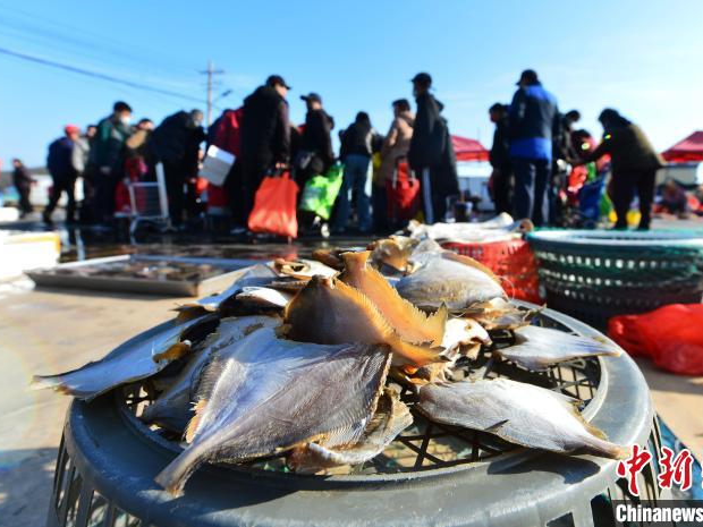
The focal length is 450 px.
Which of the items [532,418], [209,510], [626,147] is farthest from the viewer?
[626,147]

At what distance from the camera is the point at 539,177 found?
5.86 metres

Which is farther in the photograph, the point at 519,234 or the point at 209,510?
the point at 519,234

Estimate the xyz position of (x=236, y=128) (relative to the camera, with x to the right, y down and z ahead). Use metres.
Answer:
(-2.08, -2.45, 8.20)

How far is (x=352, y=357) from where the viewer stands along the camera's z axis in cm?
79

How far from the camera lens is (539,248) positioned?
3149 millimetres

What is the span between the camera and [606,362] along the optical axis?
3.54 feet

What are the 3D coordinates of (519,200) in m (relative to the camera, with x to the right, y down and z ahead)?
(2.13, -0.80, 5.59)

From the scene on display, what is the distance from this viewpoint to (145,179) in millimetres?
9619

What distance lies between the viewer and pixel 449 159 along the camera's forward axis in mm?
7313

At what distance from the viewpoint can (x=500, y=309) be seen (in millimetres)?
1283

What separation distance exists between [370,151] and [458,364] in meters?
7.60

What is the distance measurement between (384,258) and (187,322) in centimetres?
75

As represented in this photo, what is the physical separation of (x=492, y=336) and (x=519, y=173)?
480 cm

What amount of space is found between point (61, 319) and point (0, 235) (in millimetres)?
2532

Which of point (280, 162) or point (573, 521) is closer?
point (573, 521)

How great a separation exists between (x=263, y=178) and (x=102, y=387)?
655cm

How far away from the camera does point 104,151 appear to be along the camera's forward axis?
9.67m

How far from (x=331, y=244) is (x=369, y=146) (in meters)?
2.52

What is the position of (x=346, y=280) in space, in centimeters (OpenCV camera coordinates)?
(-1, 4, 97)

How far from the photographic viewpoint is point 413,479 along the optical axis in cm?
64

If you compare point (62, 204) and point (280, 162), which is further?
point (62, 204)

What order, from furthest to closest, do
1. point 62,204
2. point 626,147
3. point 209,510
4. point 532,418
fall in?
1. point 62,204
2. point 626,147
3. point 532,418
4. point 209,510
